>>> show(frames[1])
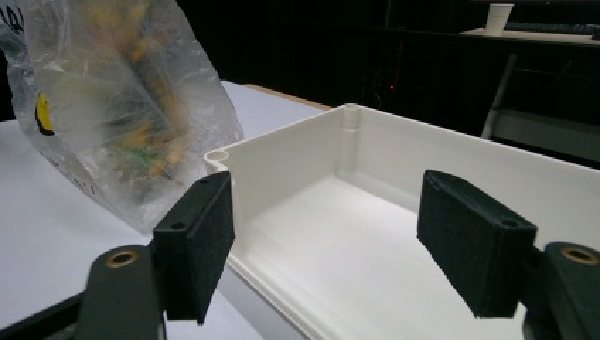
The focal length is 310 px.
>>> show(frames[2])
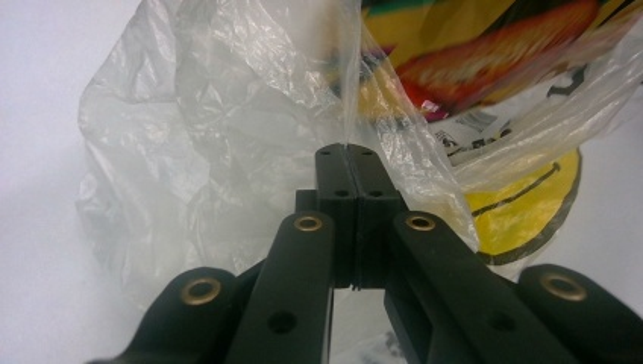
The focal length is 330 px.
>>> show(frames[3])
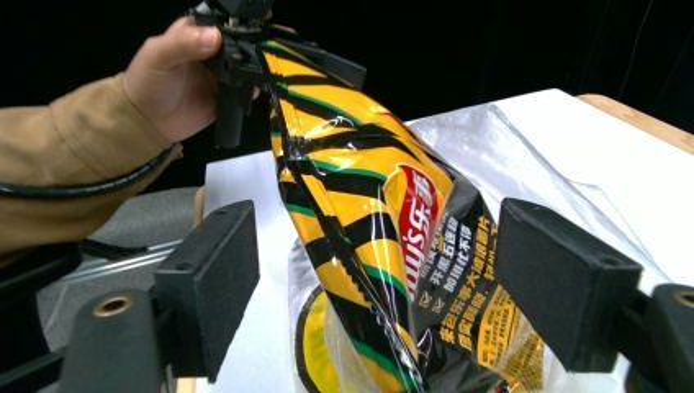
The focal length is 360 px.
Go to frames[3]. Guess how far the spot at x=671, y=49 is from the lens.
roughly 111.6 centimetres
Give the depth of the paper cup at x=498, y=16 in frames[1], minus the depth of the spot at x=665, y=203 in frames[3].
78.5 centimetres
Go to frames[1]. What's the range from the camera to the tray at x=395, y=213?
roughly 31.1 centimetres
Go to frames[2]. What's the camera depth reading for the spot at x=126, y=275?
roughly 14.9 centimetres
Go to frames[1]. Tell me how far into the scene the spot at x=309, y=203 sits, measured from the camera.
roughly 32.2 centimetres
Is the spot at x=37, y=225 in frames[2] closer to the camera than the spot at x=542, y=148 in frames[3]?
yep
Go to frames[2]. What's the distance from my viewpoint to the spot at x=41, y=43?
roughly 24.0 centimetres
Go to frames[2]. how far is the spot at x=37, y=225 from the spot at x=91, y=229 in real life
roughly 2.5 centimetres
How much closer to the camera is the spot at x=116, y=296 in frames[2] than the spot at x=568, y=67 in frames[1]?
118.8 centimetres
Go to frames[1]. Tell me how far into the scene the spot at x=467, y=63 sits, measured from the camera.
roughly 167.1 centimetres
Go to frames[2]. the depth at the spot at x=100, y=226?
roughly 16.2 centimetres
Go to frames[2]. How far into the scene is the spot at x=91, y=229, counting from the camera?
roughly 16.1 centimetres
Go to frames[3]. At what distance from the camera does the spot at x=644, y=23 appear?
roughly 109.2 centimetres
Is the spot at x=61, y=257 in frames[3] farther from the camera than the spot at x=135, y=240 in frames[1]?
yep
